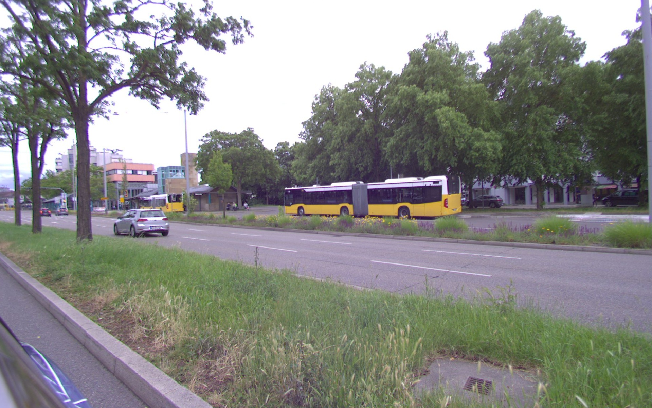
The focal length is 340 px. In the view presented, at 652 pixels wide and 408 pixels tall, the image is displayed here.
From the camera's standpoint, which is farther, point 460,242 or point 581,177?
point 581,177

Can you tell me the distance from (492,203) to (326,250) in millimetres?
36163

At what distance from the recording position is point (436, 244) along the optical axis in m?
13.0

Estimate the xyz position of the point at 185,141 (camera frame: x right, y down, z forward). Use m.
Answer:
(-13.81, -6.09, 34.50)

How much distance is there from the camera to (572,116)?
24.9 m

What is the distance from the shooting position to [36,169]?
17227 millimetres

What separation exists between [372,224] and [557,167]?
16.6 meters

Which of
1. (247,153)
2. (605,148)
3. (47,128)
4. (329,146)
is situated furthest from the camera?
(247,153)

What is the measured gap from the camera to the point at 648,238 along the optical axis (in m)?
10.2

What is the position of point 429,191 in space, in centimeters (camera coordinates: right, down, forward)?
(769, -79, 2408)

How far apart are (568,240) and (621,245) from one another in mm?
1336

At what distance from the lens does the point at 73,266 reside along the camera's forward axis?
22.8 feet

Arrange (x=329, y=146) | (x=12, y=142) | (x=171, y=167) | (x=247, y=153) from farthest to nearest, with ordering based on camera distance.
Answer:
(x=171, y=167) → (x=247, y=153) → (x=329, y=146) → (x=12, y=142)

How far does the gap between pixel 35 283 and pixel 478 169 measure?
27609 mm

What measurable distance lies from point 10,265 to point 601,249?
16473 millimetres

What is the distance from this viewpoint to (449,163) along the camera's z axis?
27.4 metres

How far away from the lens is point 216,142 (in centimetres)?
5255

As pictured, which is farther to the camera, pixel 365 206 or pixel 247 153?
pixel 247 153

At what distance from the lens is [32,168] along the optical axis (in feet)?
56.2

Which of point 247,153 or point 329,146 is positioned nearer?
point 329,146

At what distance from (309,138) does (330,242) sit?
2867cm

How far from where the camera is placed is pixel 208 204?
54.4 m

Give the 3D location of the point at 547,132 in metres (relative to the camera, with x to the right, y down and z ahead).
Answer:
(16.49, -4.98, 24.63)
